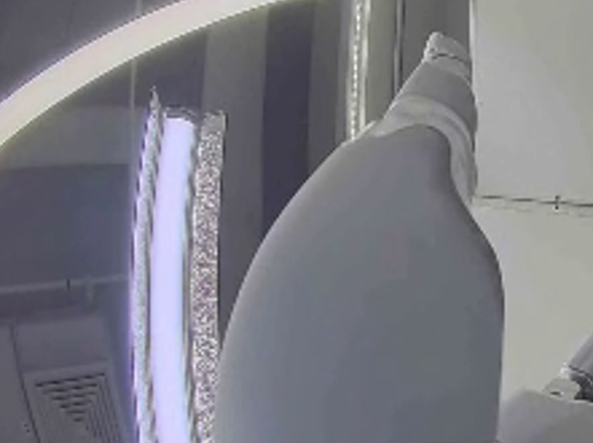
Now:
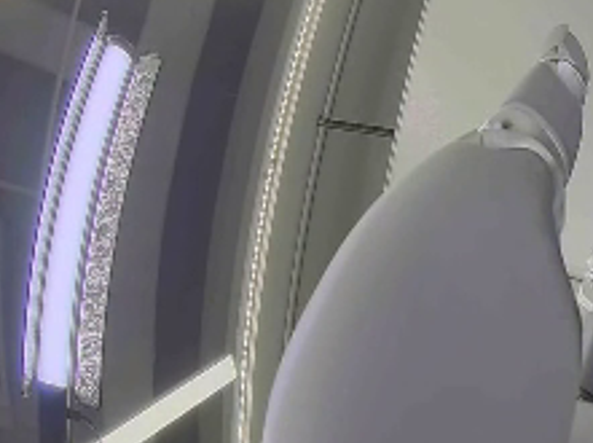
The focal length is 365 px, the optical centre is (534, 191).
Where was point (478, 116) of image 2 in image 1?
[553, 67]
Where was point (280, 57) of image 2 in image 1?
[340, 71]
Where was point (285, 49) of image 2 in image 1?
[343, 61]
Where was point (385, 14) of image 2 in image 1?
out of view
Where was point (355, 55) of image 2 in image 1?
[413, 43]
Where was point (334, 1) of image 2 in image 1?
out of view
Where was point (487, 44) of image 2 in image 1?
out of view
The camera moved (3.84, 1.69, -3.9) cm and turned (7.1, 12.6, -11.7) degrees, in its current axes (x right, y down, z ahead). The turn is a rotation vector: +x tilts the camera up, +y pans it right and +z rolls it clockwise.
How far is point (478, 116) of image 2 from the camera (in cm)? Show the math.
In image 1: (553, 67)
Lens distortion: too large to triangulate
Depth ~ 104.6 cm
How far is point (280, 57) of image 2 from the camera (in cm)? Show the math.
In image 1: (340, 71)
Lens distortion: too large to triangulate
Depth ~ 130.1 cm
